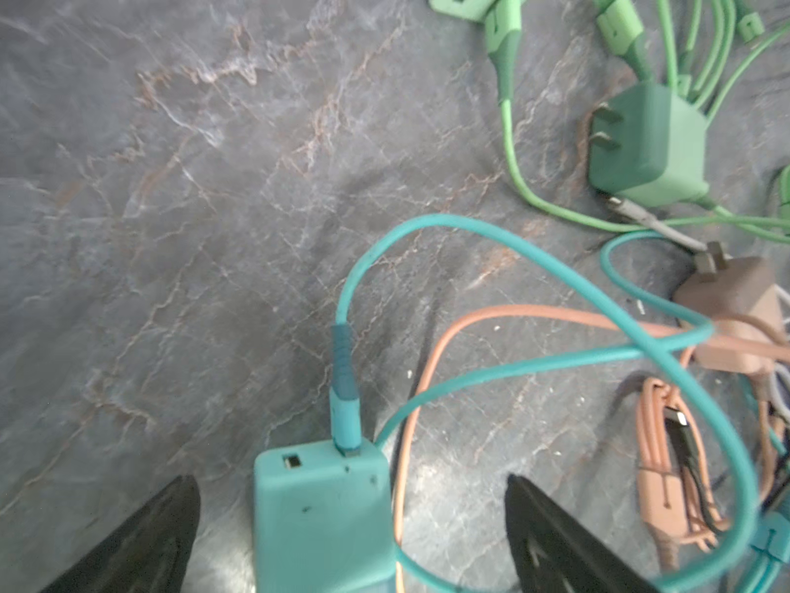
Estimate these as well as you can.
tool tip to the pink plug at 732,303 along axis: 8.8 centimetres
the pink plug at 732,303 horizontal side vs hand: Right
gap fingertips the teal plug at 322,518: 1.1 centimetres
